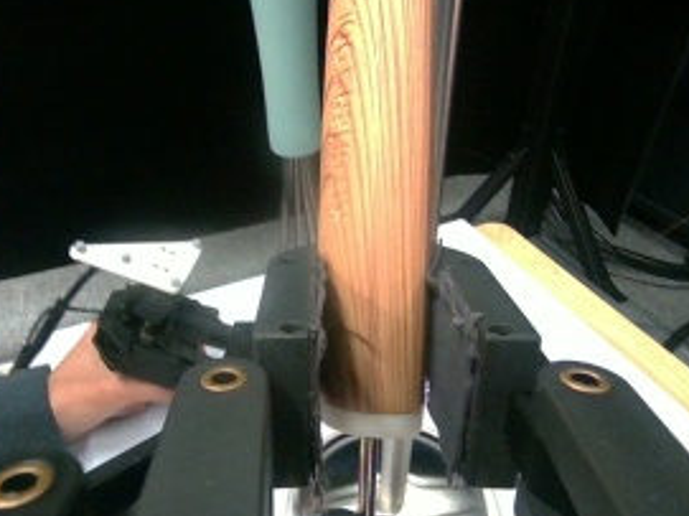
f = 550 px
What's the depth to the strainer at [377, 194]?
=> Estimated at 96 millimeters.
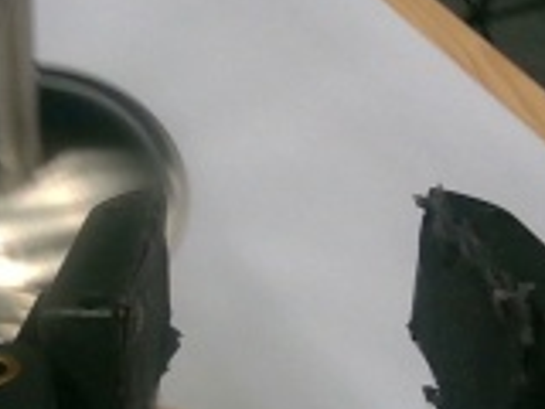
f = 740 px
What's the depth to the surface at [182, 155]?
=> Estimated at 354 millimeters.
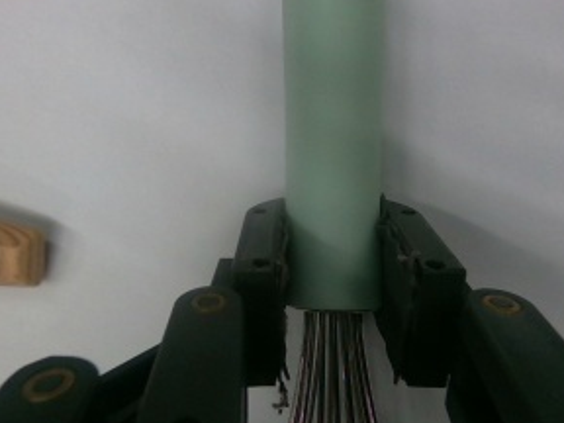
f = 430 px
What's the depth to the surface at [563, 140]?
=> Estimated at 111 millimeters.
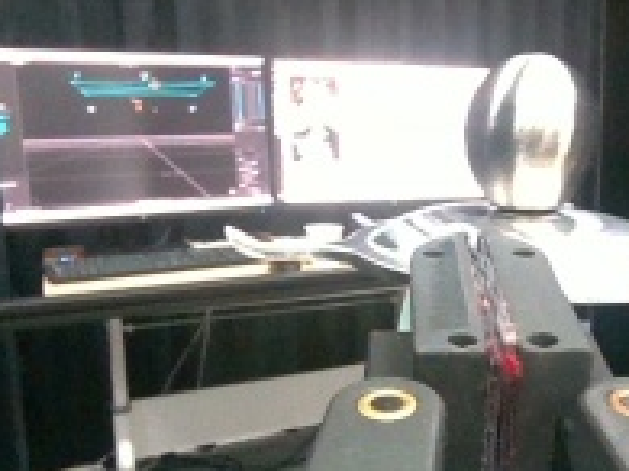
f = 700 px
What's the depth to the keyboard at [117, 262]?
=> Estimated at 1491 millimeters.
